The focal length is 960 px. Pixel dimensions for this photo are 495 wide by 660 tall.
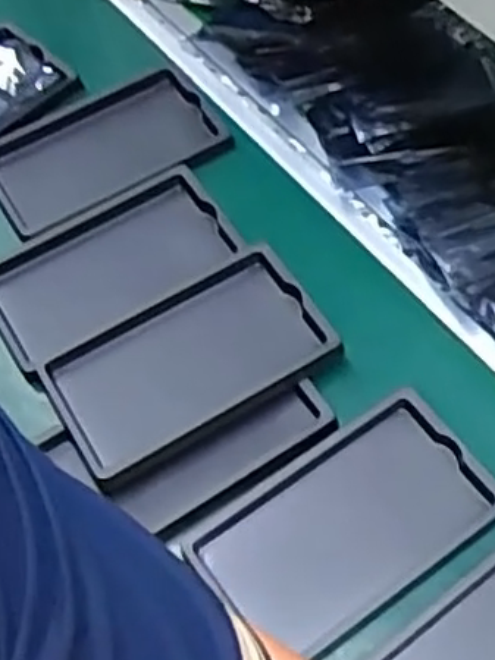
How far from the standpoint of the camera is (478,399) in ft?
1.794

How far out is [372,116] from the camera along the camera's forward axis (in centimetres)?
64.1

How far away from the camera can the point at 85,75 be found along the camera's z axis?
2.278 ft

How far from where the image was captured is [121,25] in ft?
2.432

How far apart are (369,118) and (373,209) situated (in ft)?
0.206

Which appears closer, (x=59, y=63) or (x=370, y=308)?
(x=370, y=308)

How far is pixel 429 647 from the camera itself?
0.480 m

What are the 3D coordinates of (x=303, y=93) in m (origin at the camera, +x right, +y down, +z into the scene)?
(0.039, -0.164, 0.665)

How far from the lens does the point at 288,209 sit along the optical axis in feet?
2.112

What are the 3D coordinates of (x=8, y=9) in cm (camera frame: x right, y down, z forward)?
(-19.2, -25.8, 78.6)

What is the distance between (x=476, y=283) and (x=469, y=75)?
0.170m

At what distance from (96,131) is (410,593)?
38.0 centimetres

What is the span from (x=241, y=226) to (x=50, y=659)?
1.409 feet

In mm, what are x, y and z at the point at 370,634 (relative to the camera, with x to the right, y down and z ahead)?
(64, 159, 491)

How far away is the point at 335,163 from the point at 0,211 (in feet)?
0.743

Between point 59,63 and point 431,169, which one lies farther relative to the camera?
point 59,63

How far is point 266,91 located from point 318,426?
0.857 ft

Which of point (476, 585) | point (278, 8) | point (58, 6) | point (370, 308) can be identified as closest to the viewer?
point (476, 585)

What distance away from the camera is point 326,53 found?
0.676m

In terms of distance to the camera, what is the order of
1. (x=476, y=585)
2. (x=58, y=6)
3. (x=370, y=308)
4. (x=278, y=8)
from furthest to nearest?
1. (x=58, y=6)
2. (x=278, y=8)
3. (x=370, y=308)
4. (x=476, y=585)

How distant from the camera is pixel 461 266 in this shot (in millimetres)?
575

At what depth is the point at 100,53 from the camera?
708 mm
